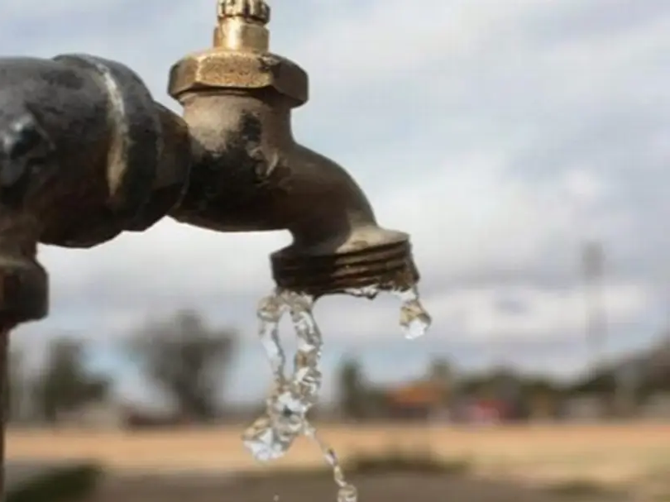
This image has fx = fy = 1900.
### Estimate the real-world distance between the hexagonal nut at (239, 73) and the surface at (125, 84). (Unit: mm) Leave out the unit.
38

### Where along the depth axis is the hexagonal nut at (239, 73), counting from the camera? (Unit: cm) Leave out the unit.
37.7

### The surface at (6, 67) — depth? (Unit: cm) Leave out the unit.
34.0

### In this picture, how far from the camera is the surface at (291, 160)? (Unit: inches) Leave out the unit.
15.0

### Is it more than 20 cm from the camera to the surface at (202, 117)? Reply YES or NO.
YES.

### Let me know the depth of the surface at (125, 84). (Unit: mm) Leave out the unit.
346

